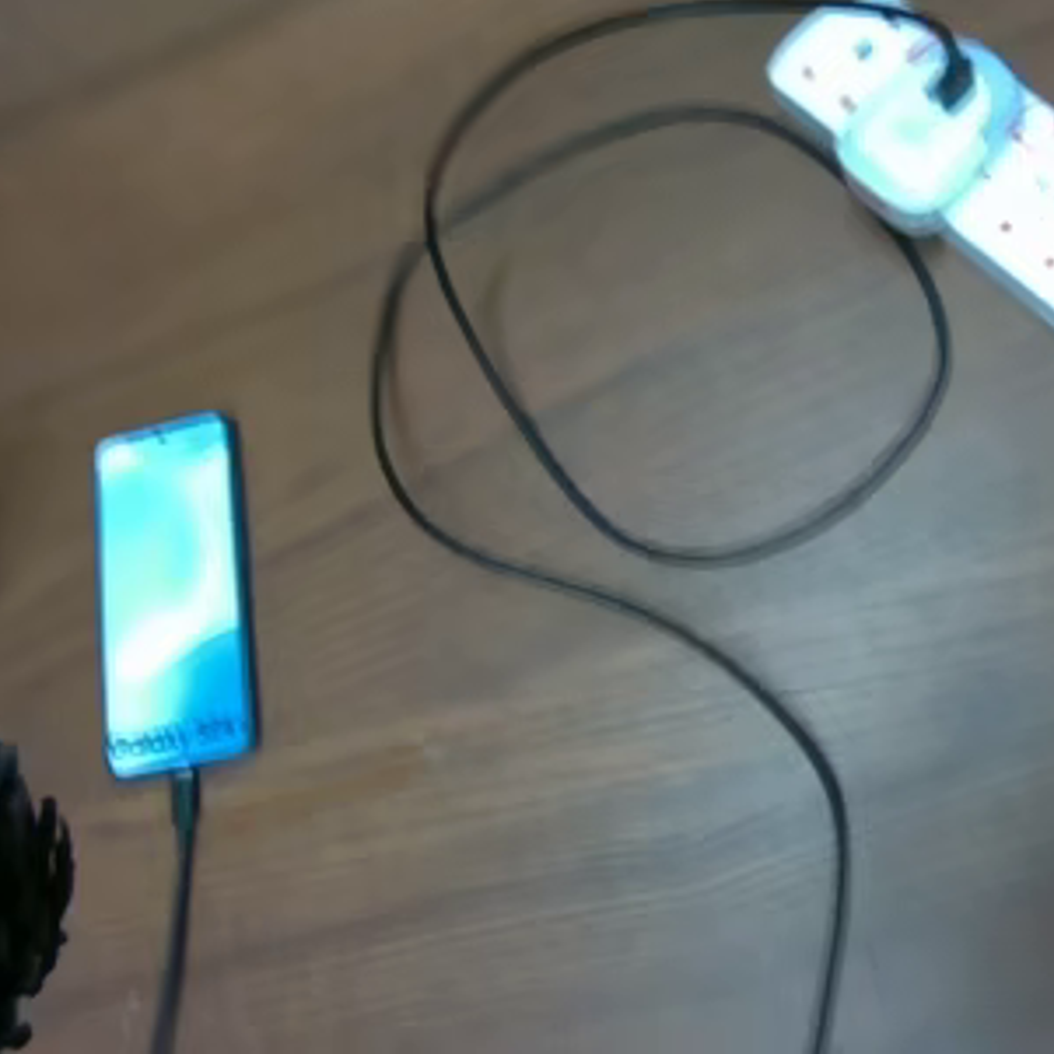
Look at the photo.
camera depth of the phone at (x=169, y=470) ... 537 mm
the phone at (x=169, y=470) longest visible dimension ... 159 mm
